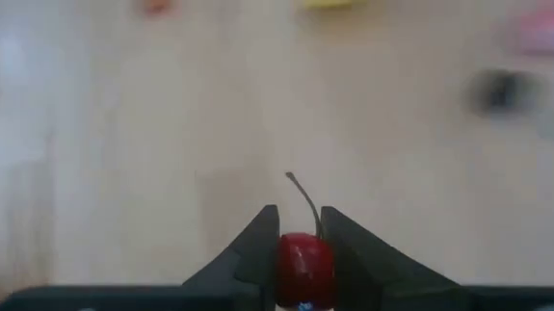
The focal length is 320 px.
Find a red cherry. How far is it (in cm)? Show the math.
Pixel: (303, 272)
Endpoints: (278, 244), (328, 244)
Size in the image = 328 - 278 = 50 px
Physical size: about 1.4 cm
Depth = focal length * physical size / size in the image = 320 * 1.4 / 50 = 9.0 cm
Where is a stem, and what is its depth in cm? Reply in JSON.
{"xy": [307, 199], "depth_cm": 17.9}
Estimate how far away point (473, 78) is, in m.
0.189
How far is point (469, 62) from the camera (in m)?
0.192
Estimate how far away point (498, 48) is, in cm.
19.2
